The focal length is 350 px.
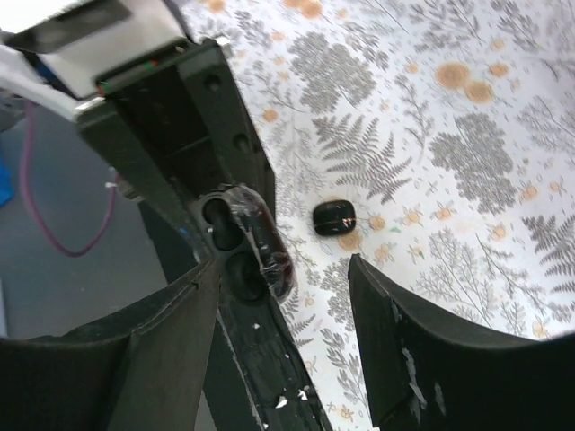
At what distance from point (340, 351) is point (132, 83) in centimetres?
35.4

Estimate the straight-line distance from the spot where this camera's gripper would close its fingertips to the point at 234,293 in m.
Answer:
0.052

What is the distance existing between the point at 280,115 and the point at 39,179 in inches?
17.11

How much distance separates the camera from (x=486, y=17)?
0.467 meters

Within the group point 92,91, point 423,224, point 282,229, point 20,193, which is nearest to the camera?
point 92,91

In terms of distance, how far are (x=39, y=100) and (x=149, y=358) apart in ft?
1.388

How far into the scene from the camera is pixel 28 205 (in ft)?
1.945

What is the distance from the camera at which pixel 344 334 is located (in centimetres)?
41.2

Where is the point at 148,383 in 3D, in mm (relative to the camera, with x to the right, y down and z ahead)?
(-29, 35, 73)

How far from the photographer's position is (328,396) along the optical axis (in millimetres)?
399

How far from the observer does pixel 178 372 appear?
9.2 cm

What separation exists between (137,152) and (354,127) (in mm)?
358

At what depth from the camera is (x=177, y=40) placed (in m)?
0.166

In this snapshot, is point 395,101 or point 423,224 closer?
point 423,224

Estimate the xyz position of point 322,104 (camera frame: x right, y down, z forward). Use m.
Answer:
(0.049, -0.162, 0.496)

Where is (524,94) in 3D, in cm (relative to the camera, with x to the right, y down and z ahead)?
(29.0, -15.3, 42.9)

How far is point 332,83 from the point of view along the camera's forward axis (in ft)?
1.643

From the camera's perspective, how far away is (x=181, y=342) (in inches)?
3.77

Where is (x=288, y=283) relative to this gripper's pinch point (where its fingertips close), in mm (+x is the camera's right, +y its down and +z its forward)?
(2, 12, 26)

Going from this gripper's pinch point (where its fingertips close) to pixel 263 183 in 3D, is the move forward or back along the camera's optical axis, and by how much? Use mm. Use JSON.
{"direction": "forward", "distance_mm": 73}

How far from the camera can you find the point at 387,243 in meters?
0.425

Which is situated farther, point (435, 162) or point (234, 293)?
point (435, 162)

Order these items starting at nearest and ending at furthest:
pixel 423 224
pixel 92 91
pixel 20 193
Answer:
pixel 92 91 → pixel 423 224 → pixel 20 193

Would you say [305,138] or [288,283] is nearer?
[288,283]

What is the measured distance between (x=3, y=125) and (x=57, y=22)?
706mm

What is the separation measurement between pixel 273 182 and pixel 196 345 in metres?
0.151

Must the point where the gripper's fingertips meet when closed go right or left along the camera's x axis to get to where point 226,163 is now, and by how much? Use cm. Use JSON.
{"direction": "left", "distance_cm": 3.0}
